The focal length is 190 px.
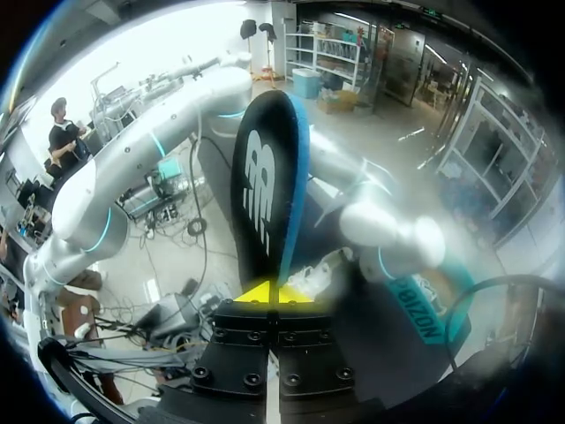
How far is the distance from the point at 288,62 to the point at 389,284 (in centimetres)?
533.3

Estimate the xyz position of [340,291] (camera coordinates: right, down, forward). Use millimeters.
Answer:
(228, 279, 600)

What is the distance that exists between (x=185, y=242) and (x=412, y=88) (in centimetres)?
620.2

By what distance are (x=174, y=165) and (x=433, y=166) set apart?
386.5cm

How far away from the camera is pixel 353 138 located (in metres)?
2.537

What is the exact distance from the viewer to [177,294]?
1.030 meters

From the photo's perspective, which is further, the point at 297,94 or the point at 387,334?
the point at 297,94

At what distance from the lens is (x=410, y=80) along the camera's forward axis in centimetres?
313.5

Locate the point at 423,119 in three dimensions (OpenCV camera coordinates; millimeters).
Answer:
(3857, -2478, 3278)

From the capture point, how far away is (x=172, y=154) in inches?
93.68

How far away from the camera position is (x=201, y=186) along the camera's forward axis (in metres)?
1.950

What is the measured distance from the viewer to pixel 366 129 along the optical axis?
8.903 feet

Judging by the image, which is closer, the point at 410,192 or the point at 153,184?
the point at 153,184

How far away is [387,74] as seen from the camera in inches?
139.00

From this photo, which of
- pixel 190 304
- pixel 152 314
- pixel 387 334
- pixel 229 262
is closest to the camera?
pixel 387 334

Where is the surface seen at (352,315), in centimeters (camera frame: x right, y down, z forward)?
(26.8, 35.8, 54.6)

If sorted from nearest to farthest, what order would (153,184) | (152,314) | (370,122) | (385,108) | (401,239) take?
(401,239), (152,314), (153,184), (370,122), (385,108)

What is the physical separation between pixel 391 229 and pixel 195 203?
6.128 ft

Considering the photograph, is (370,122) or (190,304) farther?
(370,122)

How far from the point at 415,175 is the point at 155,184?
3.345m

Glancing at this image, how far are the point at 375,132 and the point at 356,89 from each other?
3.095 feet

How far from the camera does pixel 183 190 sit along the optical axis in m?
1.829

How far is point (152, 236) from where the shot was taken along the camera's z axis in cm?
159.4
